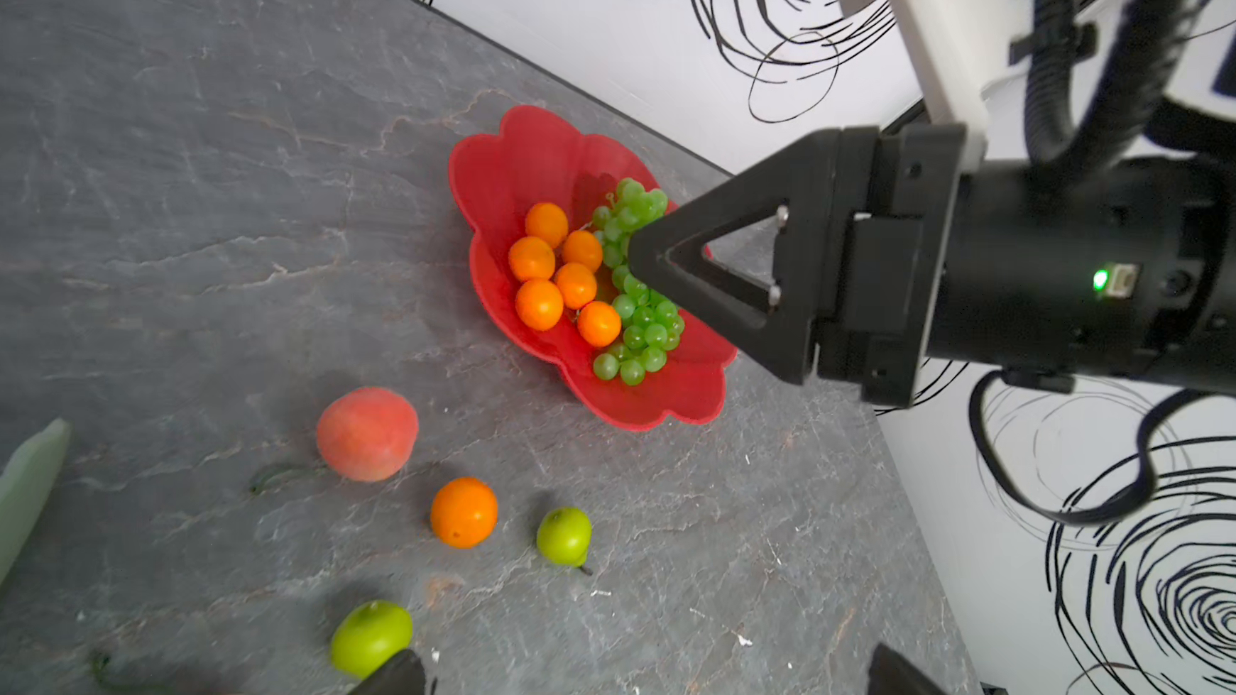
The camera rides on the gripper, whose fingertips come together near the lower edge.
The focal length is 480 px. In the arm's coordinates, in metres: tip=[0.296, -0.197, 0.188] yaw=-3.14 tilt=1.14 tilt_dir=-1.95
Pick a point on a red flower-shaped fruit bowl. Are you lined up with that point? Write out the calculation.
Red flower-shaped fruit bowl: at (547, 157)
Where the gripper would land if lowered straight down: (386, 692)
Error right in the image ≈ 0.023 m
Error up in the image ≈ 0.342 m
Image right, in the arm's axes = (cos(yaw), sin(yaw)) = (cos(-3.14), sin(-3.14)) = (-1.000, -0.002)
Image up, in the arm's axes = (-sin(yaw), cos(yaw)) = (0.002, -1.000)
Move = error right × image right + error up × image up = 0.023 × (-1.000, -0.002) + 0.342 × (0.002, -1.000) = (-0.022, -0.342) m
Goal = tip + move = (0.296, -0.197) + (-0.022, -0.342) = (0.274, -0.539) m
Distance to move = √((-0.022)² + (-0.342)²) = 0.343 m
Lined up (within 0.02 m)? 0.343 ≥ 0.02, so no
